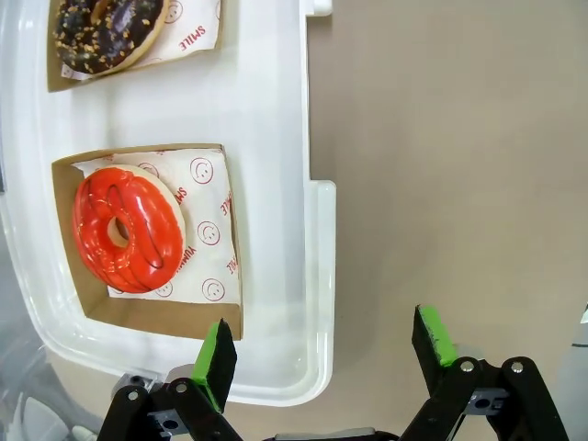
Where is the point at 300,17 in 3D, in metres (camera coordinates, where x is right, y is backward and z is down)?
(0.005, -0.164, -0.118)

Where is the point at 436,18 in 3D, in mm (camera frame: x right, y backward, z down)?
(95, -175, -135)

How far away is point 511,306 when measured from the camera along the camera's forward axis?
8.90 inches

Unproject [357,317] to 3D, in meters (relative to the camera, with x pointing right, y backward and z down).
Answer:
(0.050, -0.242, 0.070)

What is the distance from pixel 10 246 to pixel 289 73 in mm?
300

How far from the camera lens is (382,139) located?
20.3 cm

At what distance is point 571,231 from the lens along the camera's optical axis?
0.202 meters

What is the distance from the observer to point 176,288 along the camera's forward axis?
24.5cm

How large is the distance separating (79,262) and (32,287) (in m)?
0.102

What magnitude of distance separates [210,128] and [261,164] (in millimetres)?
42

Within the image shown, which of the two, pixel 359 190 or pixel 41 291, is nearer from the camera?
pixel 359 190

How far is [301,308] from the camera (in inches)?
9.29

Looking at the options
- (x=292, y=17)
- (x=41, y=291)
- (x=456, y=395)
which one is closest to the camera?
(x=456, y=395)

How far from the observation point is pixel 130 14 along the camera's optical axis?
16.1 cm

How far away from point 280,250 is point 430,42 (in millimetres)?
173

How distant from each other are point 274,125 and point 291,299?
4.74 inches

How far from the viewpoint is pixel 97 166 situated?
0.216 metres

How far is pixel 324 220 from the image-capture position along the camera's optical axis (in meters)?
0.195

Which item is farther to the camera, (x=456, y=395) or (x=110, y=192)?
(x=110, y=192)

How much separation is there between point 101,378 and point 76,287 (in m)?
0.156

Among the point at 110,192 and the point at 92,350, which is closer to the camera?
the point at 110,192

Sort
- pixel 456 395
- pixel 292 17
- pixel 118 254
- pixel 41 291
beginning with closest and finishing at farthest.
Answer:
1. pixel 456 395
2. pixel 292 17
3. pixel 118 254
4. pixel 41 291

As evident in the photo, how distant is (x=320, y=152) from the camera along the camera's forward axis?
210 mm
